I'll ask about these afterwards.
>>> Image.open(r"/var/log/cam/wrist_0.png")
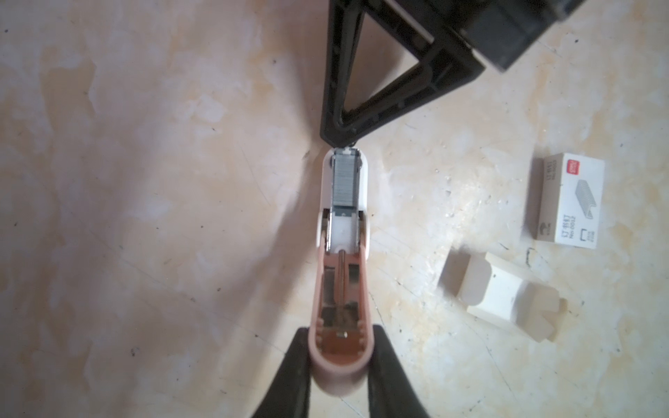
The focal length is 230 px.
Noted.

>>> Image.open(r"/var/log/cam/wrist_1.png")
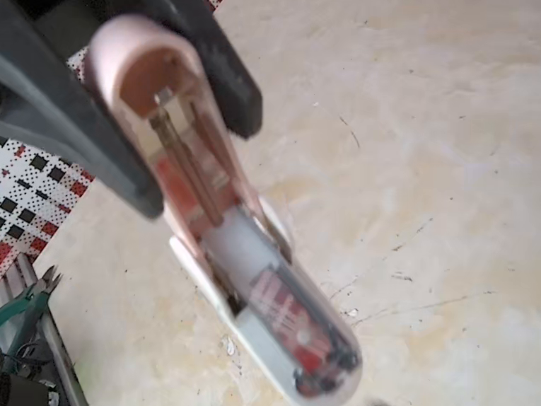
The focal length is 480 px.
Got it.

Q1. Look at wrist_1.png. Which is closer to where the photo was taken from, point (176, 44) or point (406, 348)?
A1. point (176, 44)

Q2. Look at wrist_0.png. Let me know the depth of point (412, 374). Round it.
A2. 0.15m

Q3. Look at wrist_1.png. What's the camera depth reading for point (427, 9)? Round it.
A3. 0.48m

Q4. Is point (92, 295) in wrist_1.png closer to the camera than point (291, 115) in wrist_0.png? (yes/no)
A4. no

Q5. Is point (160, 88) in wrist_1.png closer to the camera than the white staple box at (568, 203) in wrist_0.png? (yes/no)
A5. yes

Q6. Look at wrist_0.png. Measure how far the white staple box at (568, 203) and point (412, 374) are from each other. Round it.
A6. 0.14m

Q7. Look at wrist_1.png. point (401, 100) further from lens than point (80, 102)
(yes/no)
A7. yes

